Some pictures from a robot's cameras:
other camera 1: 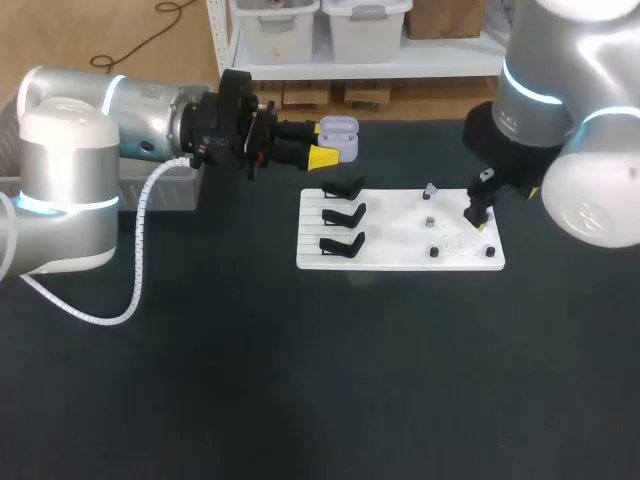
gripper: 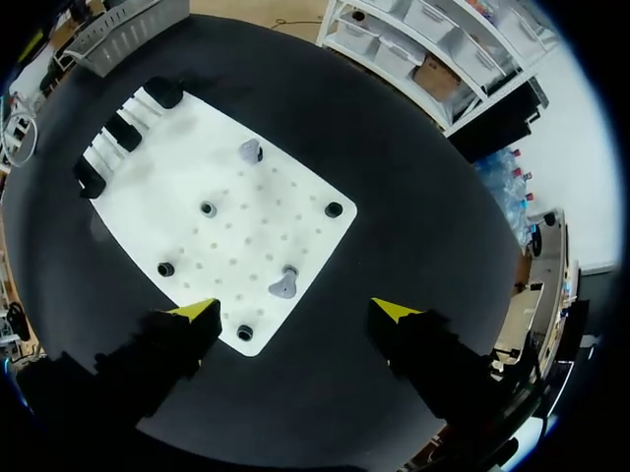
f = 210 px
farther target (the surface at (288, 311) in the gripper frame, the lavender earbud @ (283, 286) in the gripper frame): The surface at (288, 311) in the gripper frame
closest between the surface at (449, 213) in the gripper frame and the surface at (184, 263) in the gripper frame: The surface at (184, 263) in the gripper frame
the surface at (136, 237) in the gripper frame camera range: 14 cm
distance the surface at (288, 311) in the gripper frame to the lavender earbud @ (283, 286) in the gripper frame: 4 cm
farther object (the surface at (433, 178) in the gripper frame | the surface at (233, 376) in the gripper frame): The surface at (433, 178) in the gripper frame
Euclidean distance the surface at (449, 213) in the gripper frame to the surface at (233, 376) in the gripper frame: 29 cm
